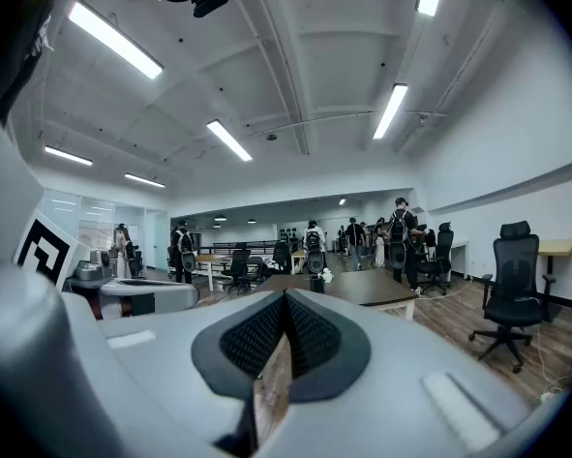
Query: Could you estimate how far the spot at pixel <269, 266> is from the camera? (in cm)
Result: ~325.5 cm
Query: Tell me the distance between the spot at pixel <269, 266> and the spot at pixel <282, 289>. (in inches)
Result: ~82.5 in
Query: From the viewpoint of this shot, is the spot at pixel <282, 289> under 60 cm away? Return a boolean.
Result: false
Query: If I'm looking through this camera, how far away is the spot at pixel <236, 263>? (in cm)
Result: ~348.6 cm
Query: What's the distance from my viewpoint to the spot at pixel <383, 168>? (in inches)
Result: ~123.2 in
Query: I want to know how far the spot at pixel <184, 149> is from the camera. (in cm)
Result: ~316.2 cm
